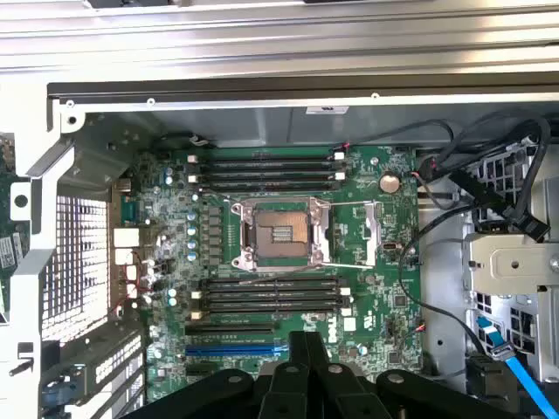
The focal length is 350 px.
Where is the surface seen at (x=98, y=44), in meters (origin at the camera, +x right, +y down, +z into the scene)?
(-0.204, -0.191, 0.384)

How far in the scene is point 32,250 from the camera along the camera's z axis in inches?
8.66

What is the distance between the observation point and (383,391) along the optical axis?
9.9cm

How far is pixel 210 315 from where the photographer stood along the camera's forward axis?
1.162ft

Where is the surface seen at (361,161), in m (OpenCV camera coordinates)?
(0.086, -0.054, 0.361)

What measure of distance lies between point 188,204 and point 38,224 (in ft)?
0.496

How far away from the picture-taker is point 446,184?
37.5 centimetres

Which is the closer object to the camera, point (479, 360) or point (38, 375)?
point (38, 375)

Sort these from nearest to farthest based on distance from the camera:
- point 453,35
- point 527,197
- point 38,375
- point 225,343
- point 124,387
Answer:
point 38,375
point 527,197
point 124,387
point 225,343
point 453,35

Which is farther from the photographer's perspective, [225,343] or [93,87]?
[225,343]

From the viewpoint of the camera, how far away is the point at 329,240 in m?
0.348

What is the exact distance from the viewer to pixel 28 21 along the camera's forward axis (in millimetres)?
387

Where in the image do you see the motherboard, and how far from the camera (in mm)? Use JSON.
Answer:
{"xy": [358, 226], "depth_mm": 359}

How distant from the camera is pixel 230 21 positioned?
0.386 metres

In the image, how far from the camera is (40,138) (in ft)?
0.693

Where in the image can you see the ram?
(7,236)

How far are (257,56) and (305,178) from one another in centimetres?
15.0

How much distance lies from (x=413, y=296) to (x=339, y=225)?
0.348 ft

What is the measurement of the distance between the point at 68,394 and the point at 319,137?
0.287 metres
